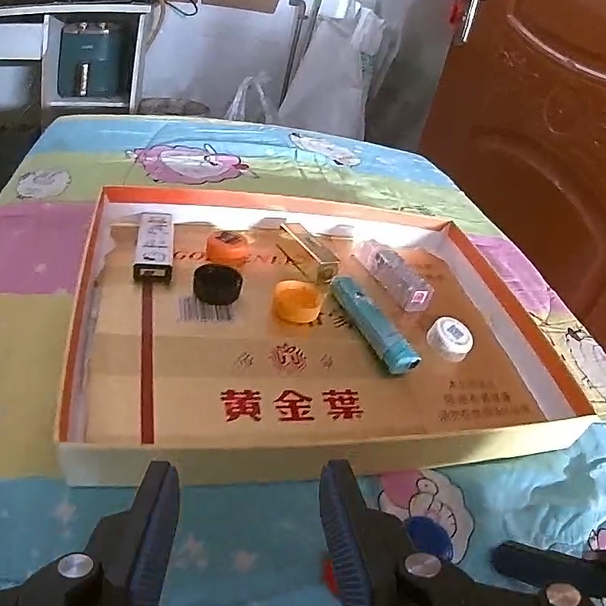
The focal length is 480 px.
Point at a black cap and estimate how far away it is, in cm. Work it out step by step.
Position in the image: (216, 285)
Edge pixels: (193, 281), (241, 288)
Apparent size = √((241 - 193)² + (288 - 281)²) = 49 px
True size ≈ 2.9 cm
Depth = focal length · true size / apparent size = 480 · 2.9 / 49 = 28.4 cm
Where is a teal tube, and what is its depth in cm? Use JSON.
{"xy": [367, 317], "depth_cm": 28.9}
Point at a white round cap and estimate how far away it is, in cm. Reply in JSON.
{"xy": [450, 334], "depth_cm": 29.4}
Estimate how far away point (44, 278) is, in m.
0.29
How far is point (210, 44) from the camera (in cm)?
170.7
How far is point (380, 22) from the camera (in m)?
1.19
